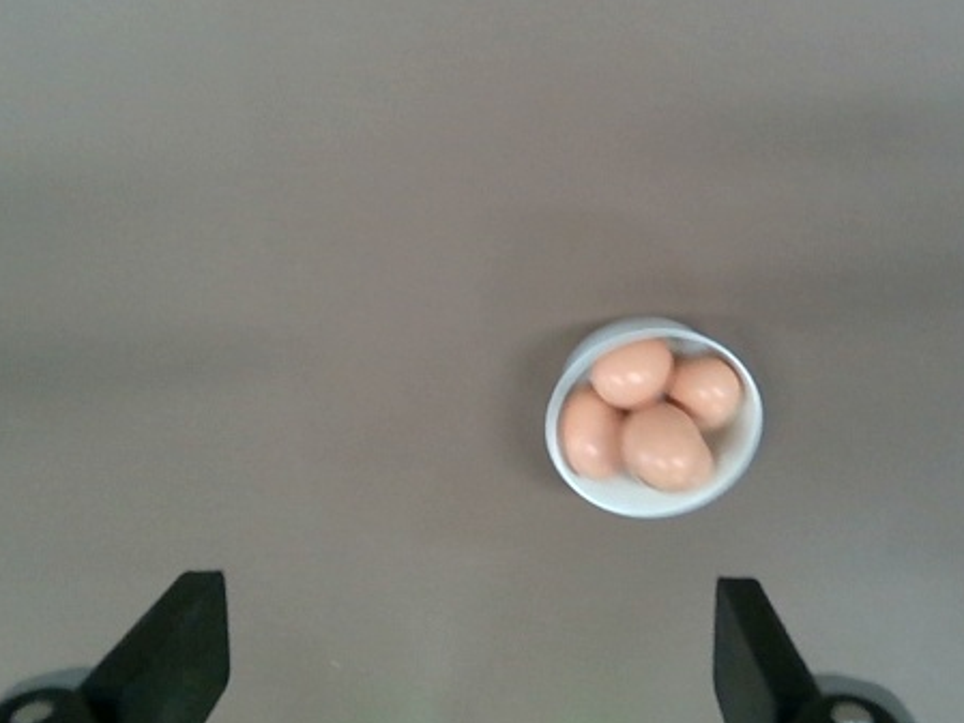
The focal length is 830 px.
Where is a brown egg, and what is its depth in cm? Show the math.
Pixel: (668, 455)
Endpoints: (668, 404), (668, 490)
Apparent span = 490 - 404 = 86 px
Physical span ≈ 4.6 cm
Distance from the camera = focal length × physical span / apparent span = 830 × 4.6 / 86 = 44.4 cm
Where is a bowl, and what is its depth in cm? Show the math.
Pixel: (621, 494)
Endpoints: (610, 509), (698, 333)
Apparent span = √((698 - 610)² + (509 - 333)²) = 197 px
Physical span ≈ 11.6 cm
Distance from the camera = focal length × physical span / apparent span = 830 × 11.6 / 197 = 48.9 cm
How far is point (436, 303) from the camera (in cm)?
48.1
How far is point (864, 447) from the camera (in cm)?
53.2
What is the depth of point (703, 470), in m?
0.473
